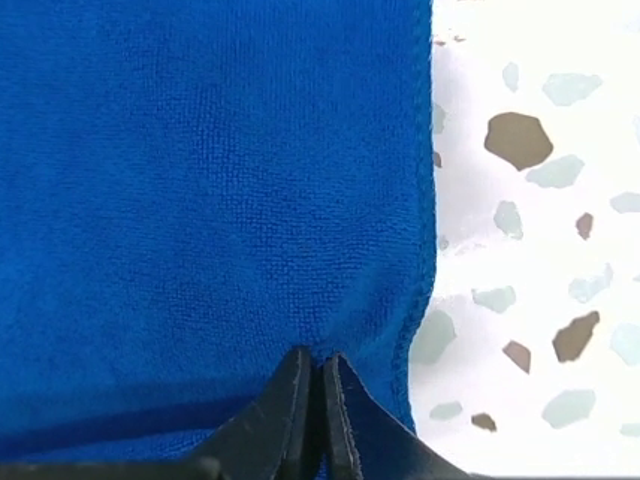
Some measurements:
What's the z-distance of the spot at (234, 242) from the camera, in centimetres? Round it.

approximately 18 centimetres

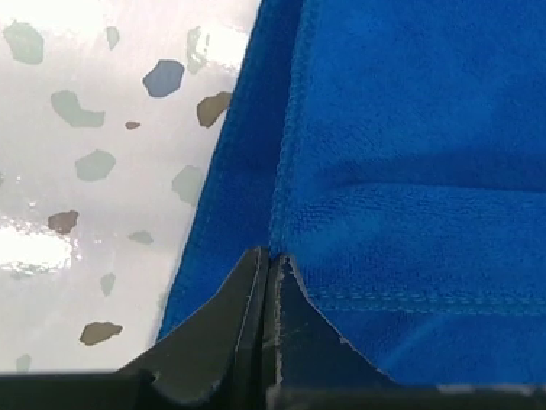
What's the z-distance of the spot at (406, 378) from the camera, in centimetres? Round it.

approximately 23 centimetres

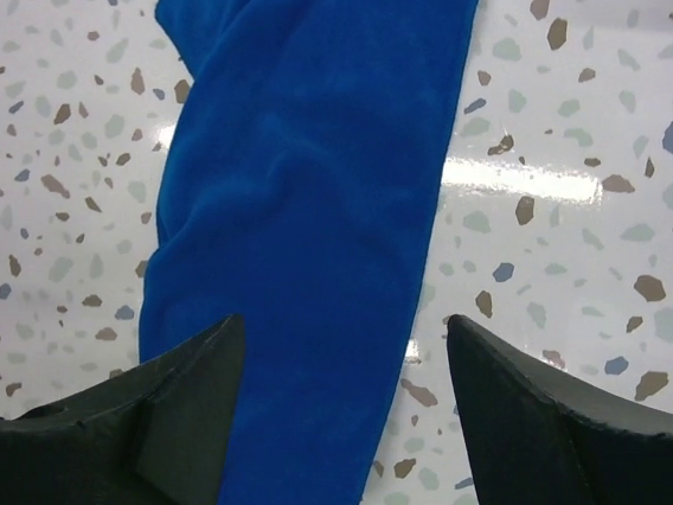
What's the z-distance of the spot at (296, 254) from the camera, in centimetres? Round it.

approximately 35 centimetres

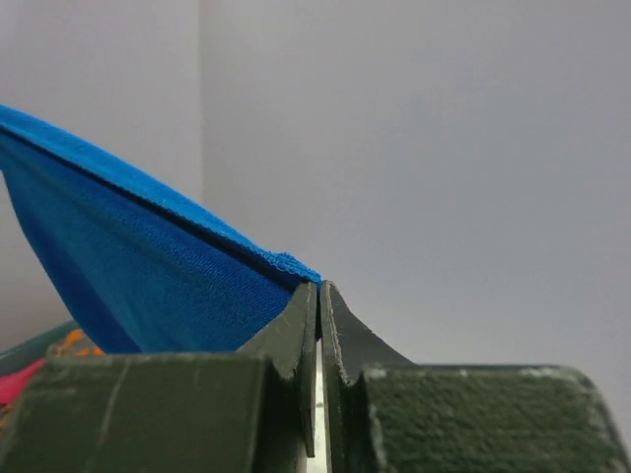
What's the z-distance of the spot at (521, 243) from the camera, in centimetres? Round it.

approximately 62 centimetres

